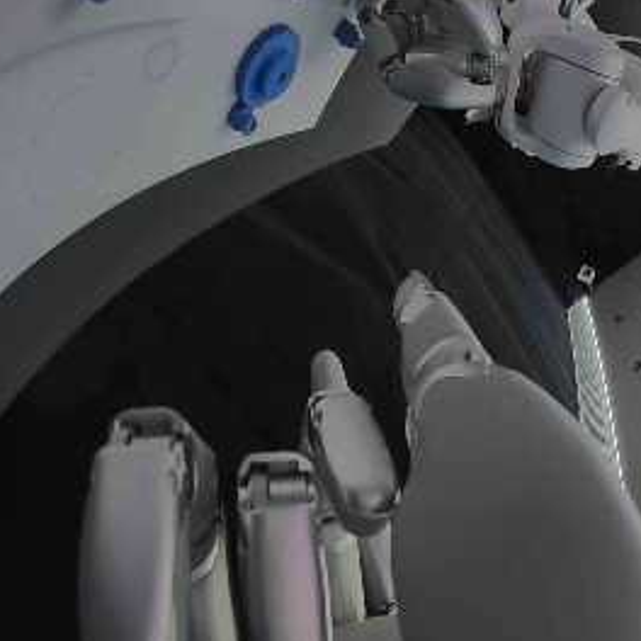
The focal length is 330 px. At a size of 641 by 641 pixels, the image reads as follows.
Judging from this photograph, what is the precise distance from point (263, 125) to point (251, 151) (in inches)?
1.48

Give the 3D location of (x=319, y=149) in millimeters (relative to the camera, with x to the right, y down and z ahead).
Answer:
(-10, -220, 521)

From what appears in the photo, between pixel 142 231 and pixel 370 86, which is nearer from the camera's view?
pixel 142 231

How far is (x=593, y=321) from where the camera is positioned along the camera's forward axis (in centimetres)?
215.6

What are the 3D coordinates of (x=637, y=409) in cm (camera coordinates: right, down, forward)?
(185.8, 32.0, 129.5)

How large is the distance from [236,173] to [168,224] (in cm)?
9.2

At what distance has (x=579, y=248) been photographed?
2.40 m

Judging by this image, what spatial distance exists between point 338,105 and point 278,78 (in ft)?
0.71

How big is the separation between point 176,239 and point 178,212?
0.03 meters

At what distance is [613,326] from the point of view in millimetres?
1908

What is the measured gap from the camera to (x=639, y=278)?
1909 mm

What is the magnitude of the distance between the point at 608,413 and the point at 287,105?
2237 millimetres

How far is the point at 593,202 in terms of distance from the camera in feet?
7.23

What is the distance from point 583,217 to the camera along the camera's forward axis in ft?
7.52

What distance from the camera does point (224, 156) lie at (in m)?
0.33

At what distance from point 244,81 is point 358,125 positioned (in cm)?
37.3

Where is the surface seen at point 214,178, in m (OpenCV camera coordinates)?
(-0.113, -0.120, 0.342)

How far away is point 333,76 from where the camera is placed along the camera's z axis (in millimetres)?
361

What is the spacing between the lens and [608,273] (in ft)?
7.55
